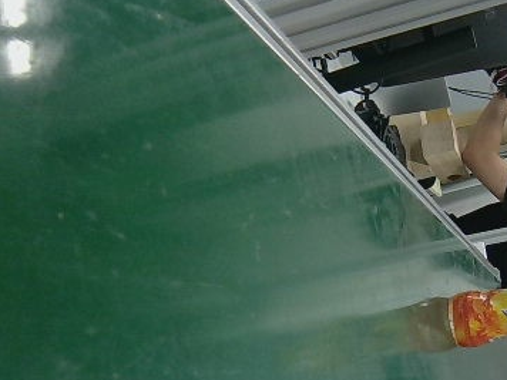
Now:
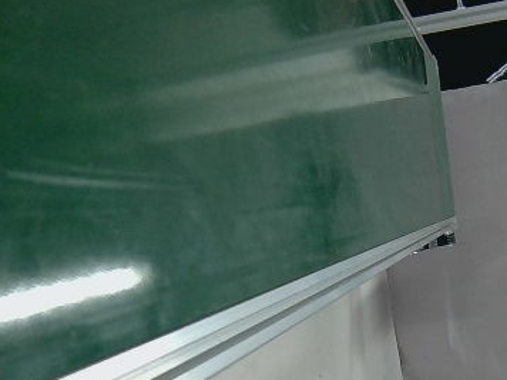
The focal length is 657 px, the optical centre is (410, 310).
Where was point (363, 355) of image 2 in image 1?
out of view
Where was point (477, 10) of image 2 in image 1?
out of view
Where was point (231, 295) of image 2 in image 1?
out of view
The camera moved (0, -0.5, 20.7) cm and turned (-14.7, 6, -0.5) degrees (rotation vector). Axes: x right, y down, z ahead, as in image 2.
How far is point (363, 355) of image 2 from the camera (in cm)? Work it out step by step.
In image 1: out of view, so can't triangulate
Estimated depth ≈ 123.7 cm
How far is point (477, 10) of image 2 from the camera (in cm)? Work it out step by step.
In image 1: out of view, so can't triangulate
Estimated depth ≈ 139.4 cm
